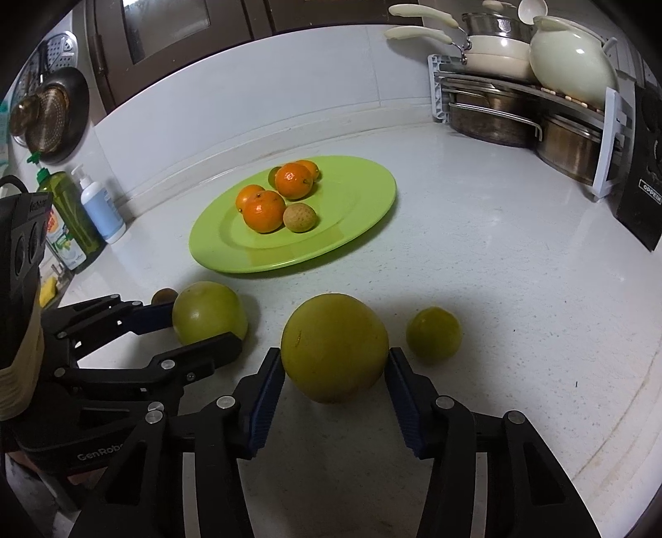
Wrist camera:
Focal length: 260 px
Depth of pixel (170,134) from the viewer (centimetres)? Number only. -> 35.6
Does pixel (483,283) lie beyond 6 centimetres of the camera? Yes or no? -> yes
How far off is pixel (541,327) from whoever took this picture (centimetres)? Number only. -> 12.0
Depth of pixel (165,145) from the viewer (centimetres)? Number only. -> 36.7
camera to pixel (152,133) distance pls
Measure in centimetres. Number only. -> 33.7
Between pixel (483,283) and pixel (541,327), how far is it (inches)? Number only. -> 2.1
